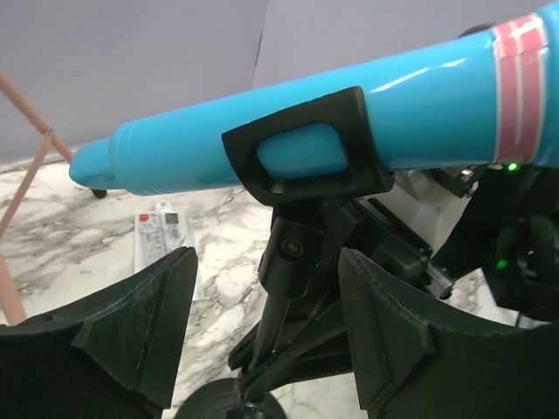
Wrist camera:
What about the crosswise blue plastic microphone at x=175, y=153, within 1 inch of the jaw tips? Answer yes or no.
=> no
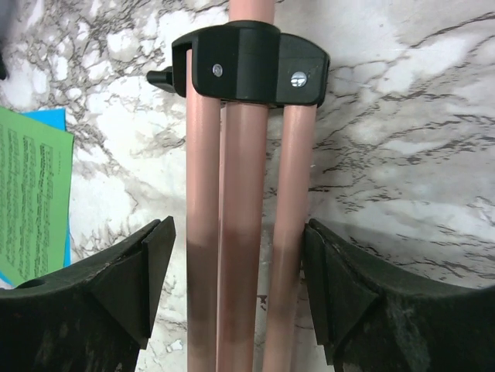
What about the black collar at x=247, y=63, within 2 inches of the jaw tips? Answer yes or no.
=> no
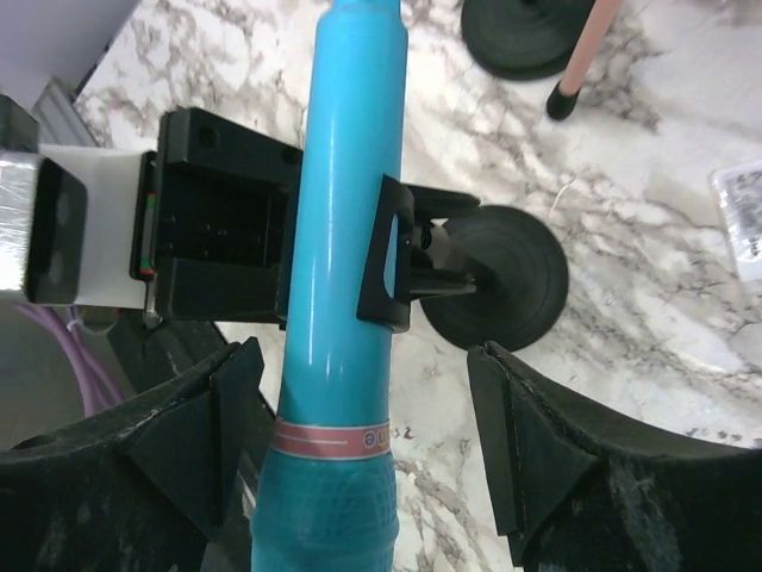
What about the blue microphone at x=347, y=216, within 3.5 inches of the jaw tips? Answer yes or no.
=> yes
